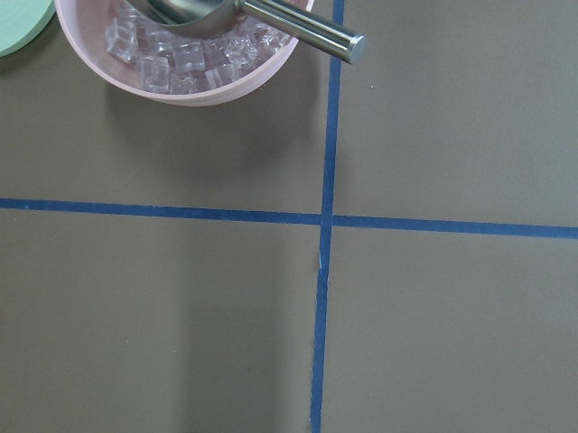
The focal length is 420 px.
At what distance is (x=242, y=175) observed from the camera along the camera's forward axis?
39.2 cm

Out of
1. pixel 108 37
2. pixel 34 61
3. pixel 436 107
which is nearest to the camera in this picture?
pixel 108 37

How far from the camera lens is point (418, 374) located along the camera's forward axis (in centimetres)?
37.1

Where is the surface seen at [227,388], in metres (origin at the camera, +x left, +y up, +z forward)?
(0.058, -0.159, 0.382)

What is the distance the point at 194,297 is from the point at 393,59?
28.9cm

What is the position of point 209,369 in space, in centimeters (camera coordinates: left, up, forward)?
(7.5, -14.2, 38.5)

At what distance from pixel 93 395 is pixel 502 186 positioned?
0.42 m

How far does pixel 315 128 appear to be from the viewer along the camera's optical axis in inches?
15.32

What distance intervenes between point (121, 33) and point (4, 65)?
0.16m

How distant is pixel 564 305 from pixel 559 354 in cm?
4.3

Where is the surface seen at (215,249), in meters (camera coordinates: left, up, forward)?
(0.070, -0.032, 0.390)

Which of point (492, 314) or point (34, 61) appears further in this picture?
point (34, 61)

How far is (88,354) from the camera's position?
0.39 metres

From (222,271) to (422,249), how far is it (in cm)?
18.4

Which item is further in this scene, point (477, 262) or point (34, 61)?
point (34, 61)

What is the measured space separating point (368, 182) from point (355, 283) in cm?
9.3

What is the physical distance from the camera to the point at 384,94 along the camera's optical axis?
38.6 centimetres

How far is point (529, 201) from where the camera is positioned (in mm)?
372

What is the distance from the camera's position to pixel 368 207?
1.252 ft

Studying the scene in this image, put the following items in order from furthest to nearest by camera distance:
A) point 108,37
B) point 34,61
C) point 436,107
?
point 34,61, point 436,107, point 108,37

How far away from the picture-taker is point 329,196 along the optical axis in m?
0.39

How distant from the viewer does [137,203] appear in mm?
398

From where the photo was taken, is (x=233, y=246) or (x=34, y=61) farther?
(x=34, y=61)
